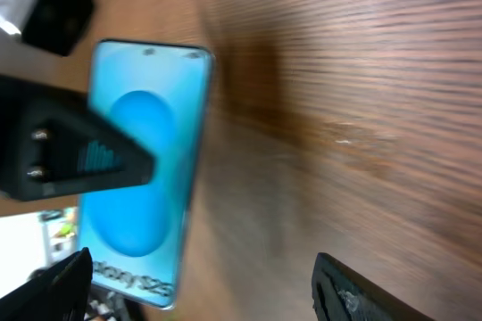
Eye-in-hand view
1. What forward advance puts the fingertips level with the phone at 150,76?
8.3 centimetres
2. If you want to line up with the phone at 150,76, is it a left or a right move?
left
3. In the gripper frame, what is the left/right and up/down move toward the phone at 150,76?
2.7 centimetres to the left, 4.8 centimetres up
